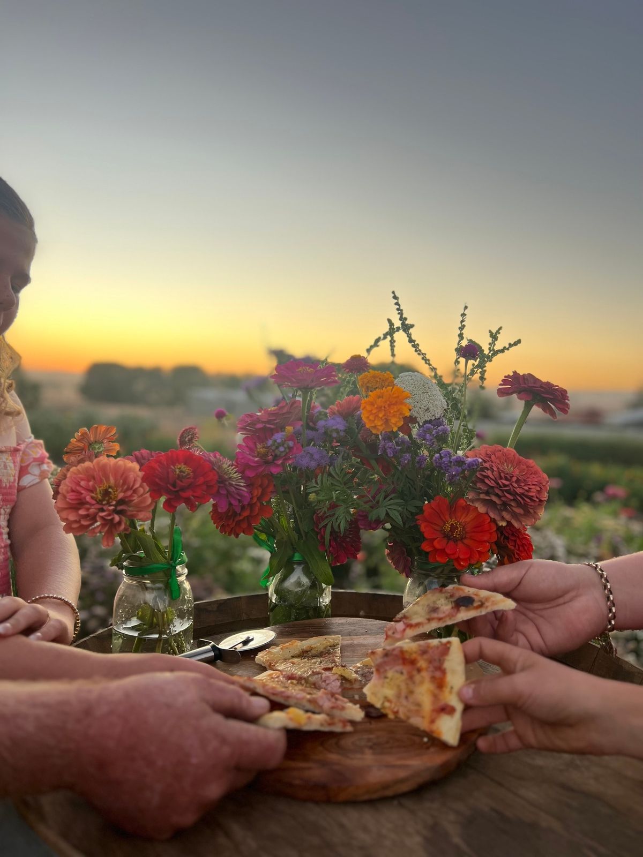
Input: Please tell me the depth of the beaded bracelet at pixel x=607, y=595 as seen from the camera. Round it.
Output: That's 81 cm.
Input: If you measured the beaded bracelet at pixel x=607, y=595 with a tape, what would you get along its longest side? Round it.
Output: I'd say 7 cm.
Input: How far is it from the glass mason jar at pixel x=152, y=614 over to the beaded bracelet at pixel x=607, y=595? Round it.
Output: Approximately 46 cm.
